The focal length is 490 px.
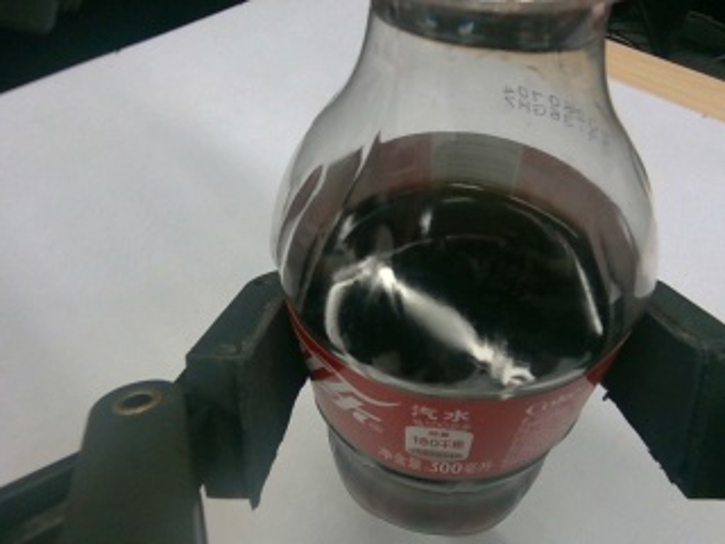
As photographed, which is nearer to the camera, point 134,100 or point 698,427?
point 698,427

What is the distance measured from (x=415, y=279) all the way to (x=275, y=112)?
0.33 m

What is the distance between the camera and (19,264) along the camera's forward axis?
28.9 centimetres

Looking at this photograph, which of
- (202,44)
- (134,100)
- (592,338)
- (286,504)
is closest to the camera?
(592,338)

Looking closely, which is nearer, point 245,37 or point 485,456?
point 485,456

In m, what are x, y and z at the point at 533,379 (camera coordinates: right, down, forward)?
(0.023, 0.014, 0.063)

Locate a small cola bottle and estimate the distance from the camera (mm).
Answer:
(458, 329), 62 mm

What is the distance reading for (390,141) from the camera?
0.07 m

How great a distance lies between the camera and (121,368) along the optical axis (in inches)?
9.35

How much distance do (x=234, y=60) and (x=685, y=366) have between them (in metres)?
0.43

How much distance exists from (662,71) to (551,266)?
0.41 metres

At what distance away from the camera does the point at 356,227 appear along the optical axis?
0.07m

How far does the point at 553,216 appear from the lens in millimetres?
63

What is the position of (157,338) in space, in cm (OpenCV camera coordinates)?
(-9.8, 3.2, 24.6)

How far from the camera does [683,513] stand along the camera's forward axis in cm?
17.2

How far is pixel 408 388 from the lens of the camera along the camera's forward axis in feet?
0.21

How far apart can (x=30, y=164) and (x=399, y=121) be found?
36.8 centimetres

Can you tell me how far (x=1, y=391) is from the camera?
238 millimetres
